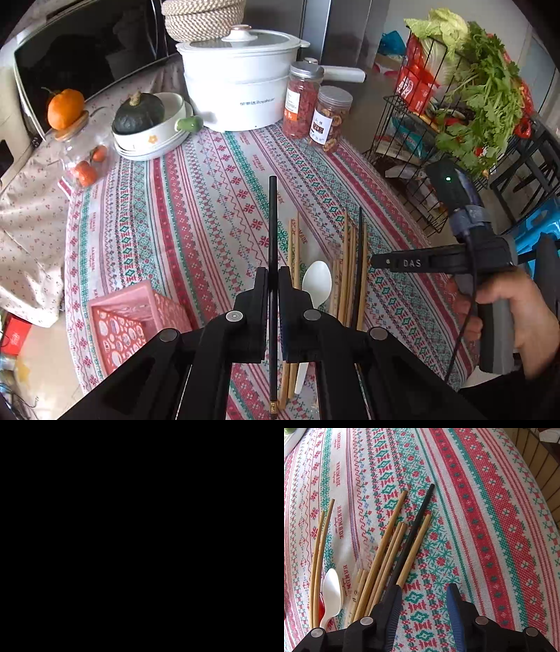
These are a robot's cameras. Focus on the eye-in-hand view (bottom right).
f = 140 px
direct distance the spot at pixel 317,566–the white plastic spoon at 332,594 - 3.6 centimetres.
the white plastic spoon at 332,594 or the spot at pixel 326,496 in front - The white plastic spoon at 332,594.
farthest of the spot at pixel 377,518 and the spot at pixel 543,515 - The spot at pixel 377,518.
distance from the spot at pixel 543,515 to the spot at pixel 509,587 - 7.0 centimetres.
